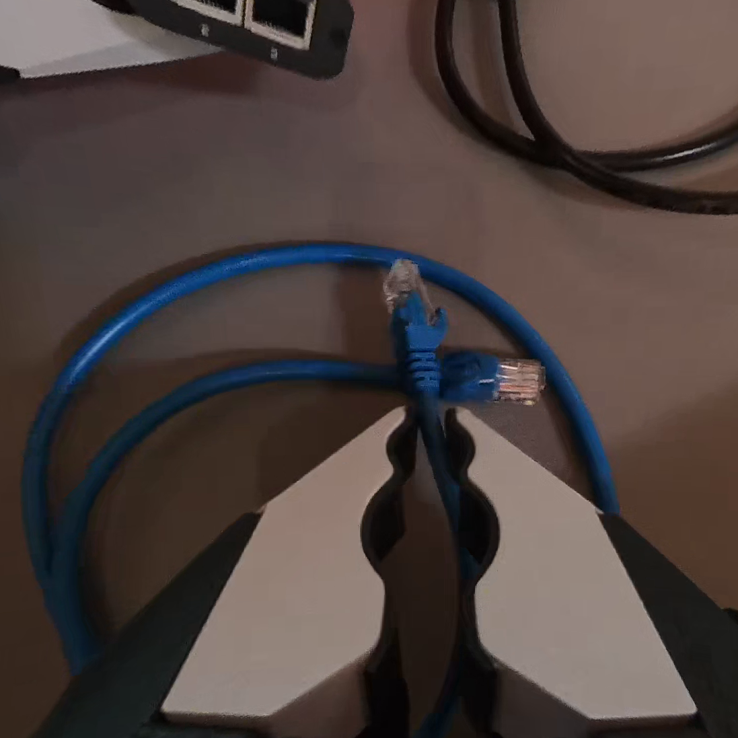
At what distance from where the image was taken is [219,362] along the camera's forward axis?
7.12 inches

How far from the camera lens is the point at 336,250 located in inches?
7.16

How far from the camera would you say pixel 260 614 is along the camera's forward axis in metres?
0.075

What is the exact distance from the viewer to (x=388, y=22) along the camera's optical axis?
22.2 centimetres

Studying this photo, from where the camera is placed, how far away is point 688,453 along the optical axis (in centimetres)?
14.5

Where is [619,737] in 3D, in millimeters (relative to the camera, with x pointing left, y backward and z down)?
(-29, -52, 42)

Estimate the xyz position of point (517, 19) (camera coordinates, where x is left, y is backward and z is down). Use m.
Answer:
(-0.056, -0.214, -0.121)

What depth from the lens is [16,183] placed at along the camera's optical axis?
0.722 ft

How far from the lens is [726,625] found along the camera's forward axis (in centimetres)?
6.4

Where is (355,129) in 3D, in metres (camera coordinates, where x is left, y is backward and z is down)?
(0.002, -0.207, -0.079)

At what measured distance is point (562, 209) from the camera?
18.2cm

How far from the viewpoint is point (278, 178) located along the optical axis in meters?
0.204
